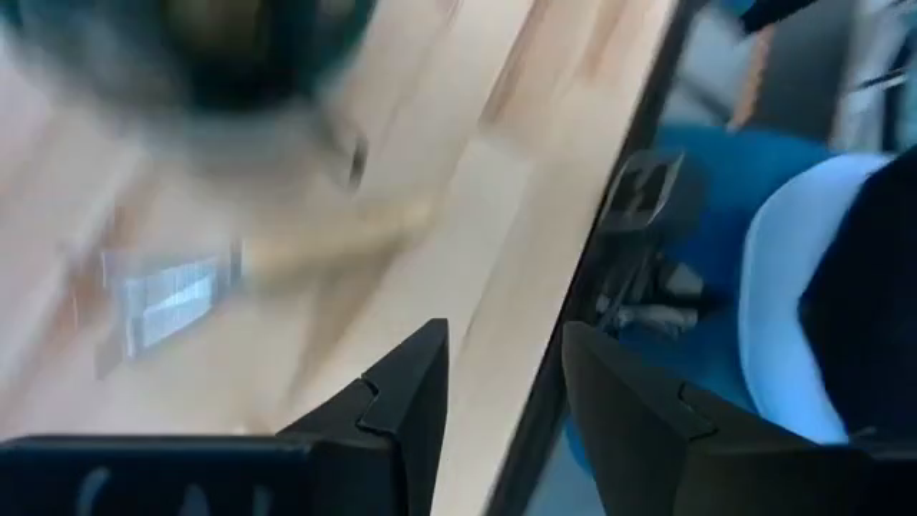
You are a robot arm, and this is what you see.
Query: Should the hand be moved left or right to match up with the pale wooden handle at <338, 241>?
Result: left
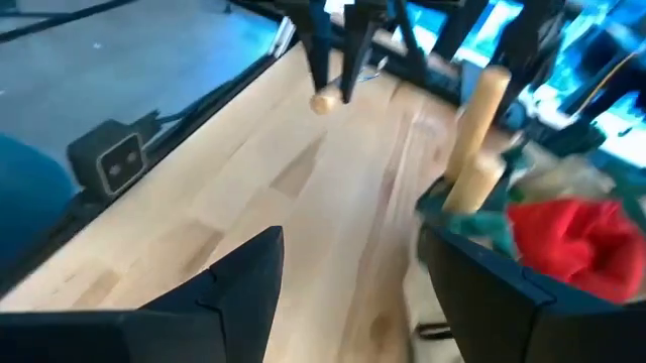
Query: Should the hand be moved left or right to match up with the wooden handle at <476, 117>?
Result: right
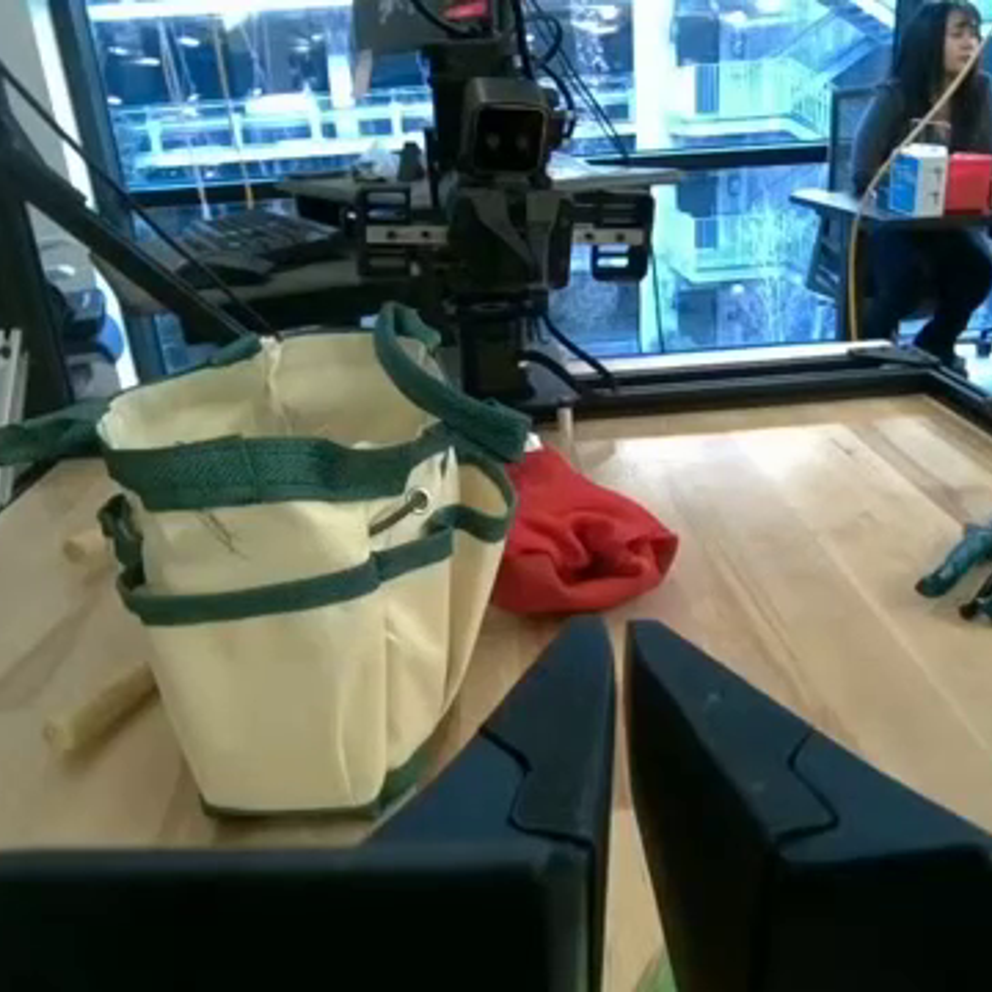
Query: Should the hand be moved left or right to match up with the wooden handle at <75, 728>?
Result: left
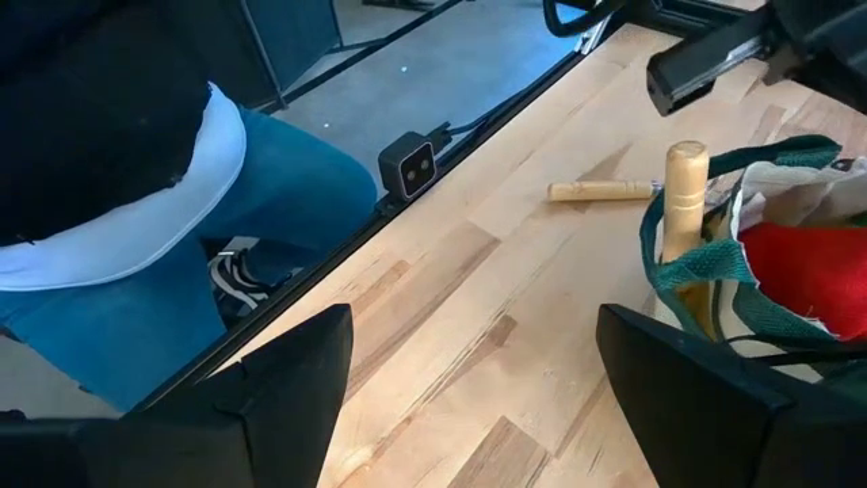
Query: Should the hand be moved left or right to match up with the wooden handle at <687, 201>?
Result: right
